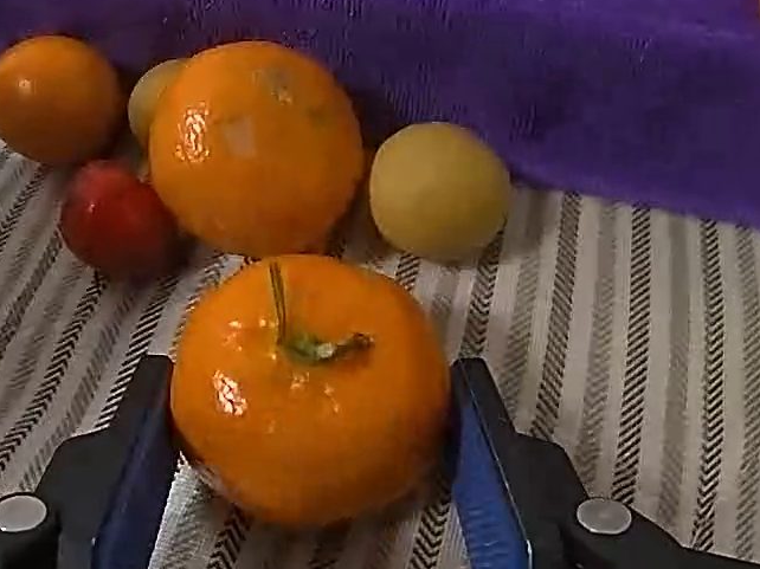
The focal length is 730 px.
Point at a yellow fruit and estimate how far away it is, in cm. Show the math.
Pixel: (440, 192)
Edge pixels: (369, 175), (510, 210)
Size in the image = sqrt((510 - 369)**2 + (210 - 175)**2) = 145 px
True size ~ 2.8 cm
Distance from the camera = focal length * true size / size in the image = 730 * 2.8 / 145 = 14.1 cm
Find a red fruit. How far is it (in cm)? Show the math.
Pixel: (116, 217)
Edge pixels: (74, 174), (160, 278)
Size in the image = sqrt((160 - 74)**2 + (278 - 174)**2) = 135 px
True size ~ 2.7 cm
Distance from the camera = focal length * true size / size in the image = 730 * 2.7 / 135 = 14.6 cm
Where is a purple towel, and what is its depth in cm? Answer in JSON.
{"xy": [536, 47], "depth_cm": 13.6}
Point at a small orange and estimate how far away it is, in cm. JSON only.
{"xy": [52, 98], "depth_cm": 15.9}
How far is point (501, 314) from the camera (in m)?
0.14
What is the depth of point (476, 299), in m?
0.14
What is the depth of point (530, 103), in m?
0.14
